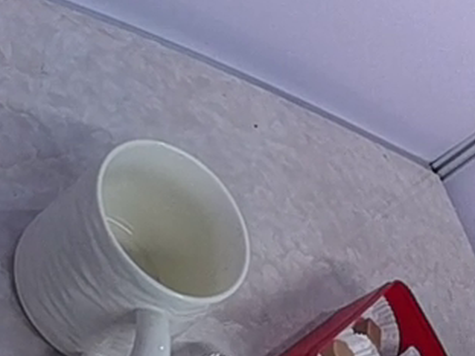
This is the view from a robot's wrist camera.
Would the white mug be on the right or left hand side of a person looking over the camera's shoulder? Left.
After exchanging the two side halves of this picture, would the left half contain the white mug? No.
